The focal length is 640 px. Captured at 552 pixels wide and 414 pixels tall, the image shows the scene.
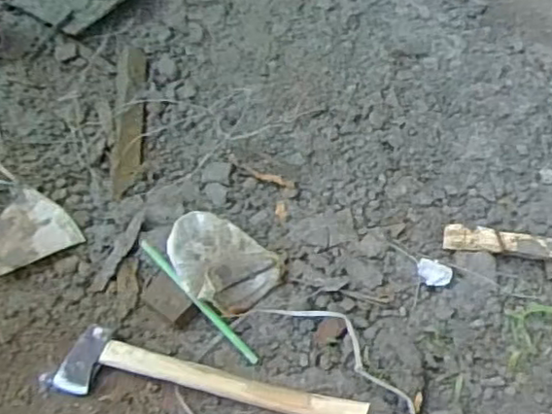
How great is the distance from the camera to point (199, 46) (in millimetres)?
1070

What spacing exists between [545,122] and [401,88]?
205mm

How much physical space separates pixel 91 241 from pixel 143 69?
33.8 centimetres

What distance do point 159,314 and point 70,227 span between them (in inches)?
7.23

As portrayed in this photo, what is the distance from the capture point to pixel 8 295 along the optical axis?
827mm

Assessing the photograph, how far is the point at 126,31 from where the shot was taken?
112.1cm

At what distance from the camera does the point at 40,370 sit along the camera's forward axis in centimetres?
76.1

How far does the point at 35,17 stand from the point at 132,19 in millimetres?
161

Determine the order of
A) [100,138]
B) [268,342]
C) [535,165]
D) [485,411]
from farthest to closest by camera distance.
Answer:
[100,138] → [535,165] → [268,342] → [485,411]

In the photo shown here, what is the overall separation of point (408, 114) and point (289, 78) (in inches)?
7.61

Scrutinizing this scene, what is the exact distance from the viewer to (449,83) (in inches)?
35.53

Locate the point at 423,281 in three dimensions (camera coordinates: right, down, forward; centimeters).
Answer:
(17.4, 8.8, 74.8)

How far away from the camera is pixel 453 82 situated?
903 millimetres

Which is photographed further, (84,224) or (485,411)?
(84,224)

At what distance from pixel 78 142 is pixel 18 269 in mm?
224

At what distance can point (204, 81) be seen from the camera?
103.2cm

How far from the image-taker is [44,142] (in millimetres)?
990

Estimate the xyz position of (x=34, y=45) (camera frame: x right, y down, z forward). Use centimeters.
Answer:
(-40.3, -27.2, 112.6)

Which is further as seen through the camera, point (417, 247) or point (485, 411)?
point (417, 247)

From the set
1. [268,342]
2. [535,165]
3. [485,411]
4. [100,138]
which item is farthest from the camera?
[100,138]

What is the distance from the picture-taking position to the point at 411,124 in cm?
88.2

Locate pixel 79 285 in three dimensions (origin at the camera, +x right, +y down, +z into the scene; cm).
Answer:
(-24.2, 9.7, 82.4)

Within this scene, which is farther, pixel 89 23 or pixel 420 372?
pixel 89 23
